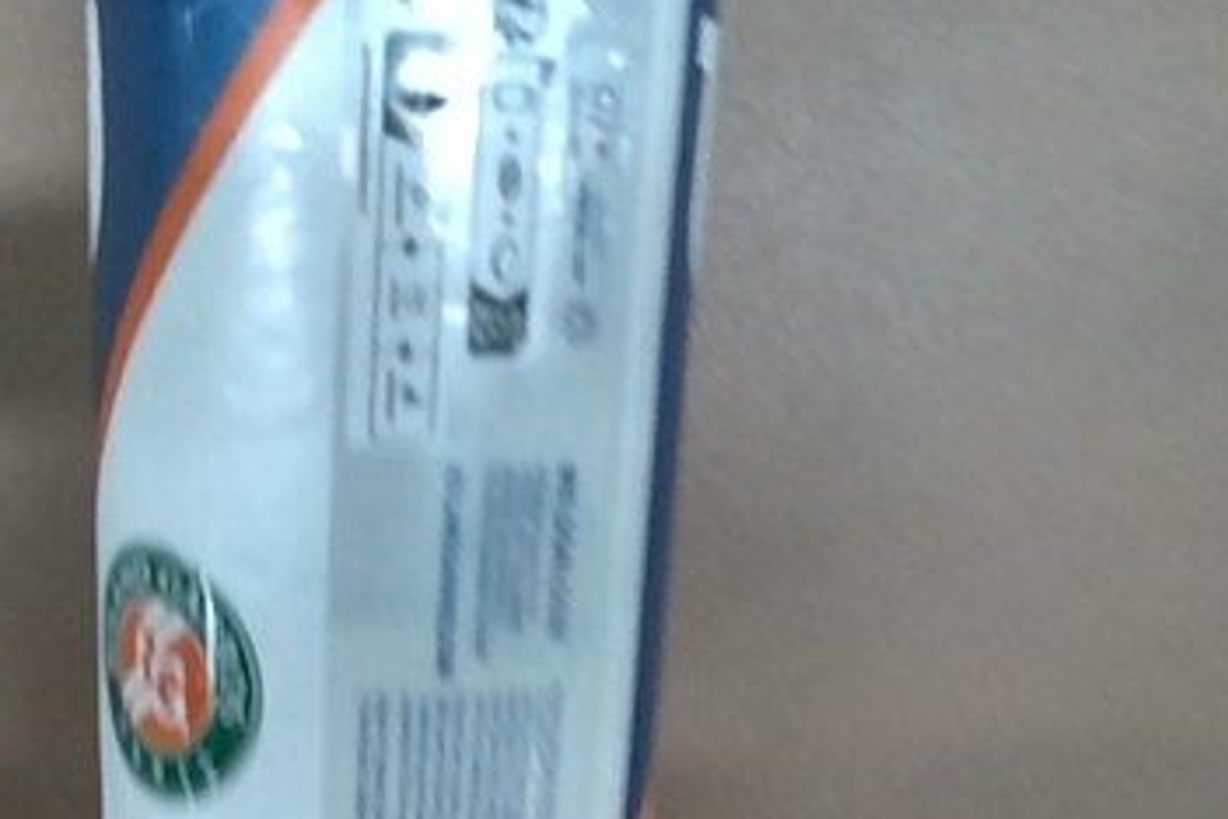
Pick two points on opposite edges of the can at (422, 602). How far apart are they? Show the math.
Real size ≈ 6.2 cm
Opposite edges: (99, 602), (662, 602)
Size in pixels = 662 − 99 = 563 px
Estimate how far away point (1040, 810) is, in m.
0.219
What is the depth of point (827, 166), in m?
0.193
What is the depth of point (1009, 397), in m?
0.201
